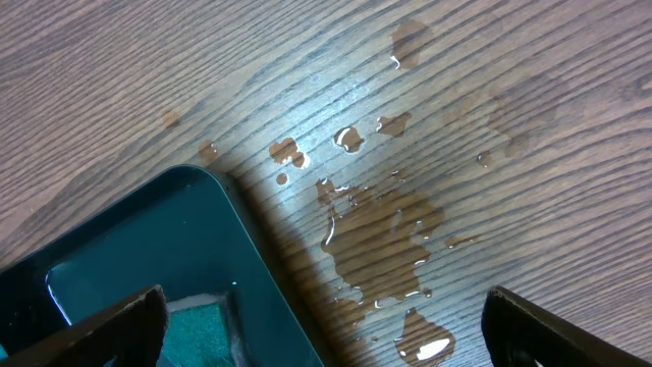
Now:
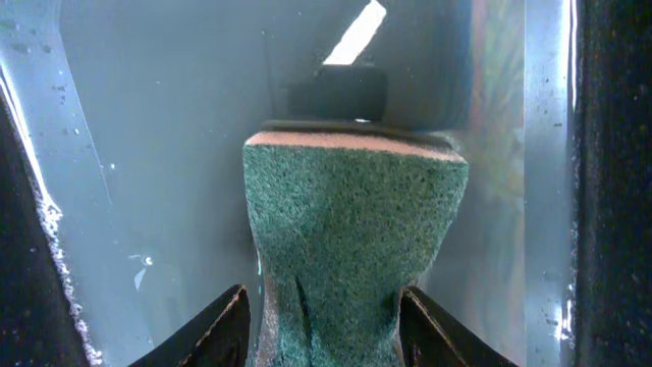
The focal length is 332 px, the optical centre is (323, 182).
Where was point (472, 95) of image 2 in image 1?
[231, 262]
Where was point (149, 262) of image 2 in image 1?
out of view
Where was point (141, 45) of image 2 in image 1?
[107, 288]
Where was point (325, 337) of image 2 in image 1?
out of view
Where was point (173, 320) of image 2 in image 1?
out of view
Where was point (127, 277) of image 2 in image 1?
out of view
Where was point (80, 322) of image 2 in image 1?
out of view
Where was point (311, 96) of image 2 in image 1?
[173, 284]
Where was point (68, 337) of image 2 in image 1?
out of view
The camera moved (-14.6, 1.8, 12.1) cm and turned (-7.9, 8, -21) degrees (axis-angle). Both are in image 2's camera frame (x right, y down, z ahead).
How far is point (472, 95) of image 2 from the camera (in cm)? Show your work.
Same point in image 1: (231, 262)
Lens distortion: small
Without the rotation = (231, 262) rotated by (7.9, -8, 21) degrees = (166, 171)
Parallax in x = 166 - 472 = -306 px
Pixels from centre = 166 - 323 = -157 px
Depth = (focal length * move right - pixels from centre * move ahead) / parallax = (332 * (-14.6) - (-157) * 12.1) / (-306) = (-4847.2 - (-1899.7)) / (-306) = -2947.5 / (-306) = 9.6 cm
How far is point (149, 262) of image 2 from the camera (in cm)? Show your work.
Same point in image 1: out of view, so can't triangulate
Depth ≈ 11.0 cm
